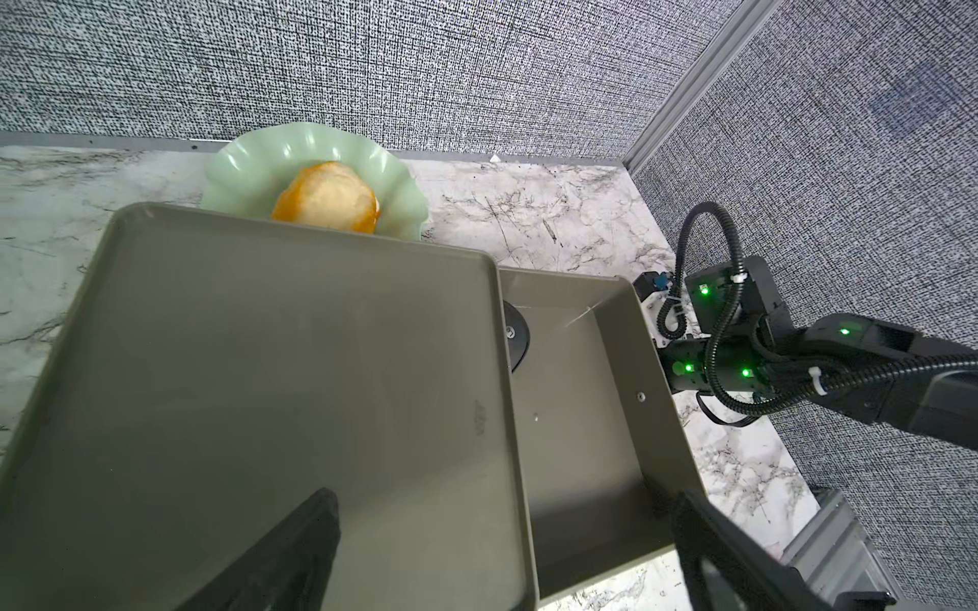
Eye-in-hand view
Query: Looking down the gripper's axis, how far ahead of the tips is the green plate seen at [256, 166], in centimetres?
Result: 34.7 cm.
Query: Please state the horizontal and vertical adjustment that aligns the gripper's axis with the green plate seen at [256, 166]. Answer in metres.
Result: 0.270 m to the left, 0.049 m up.
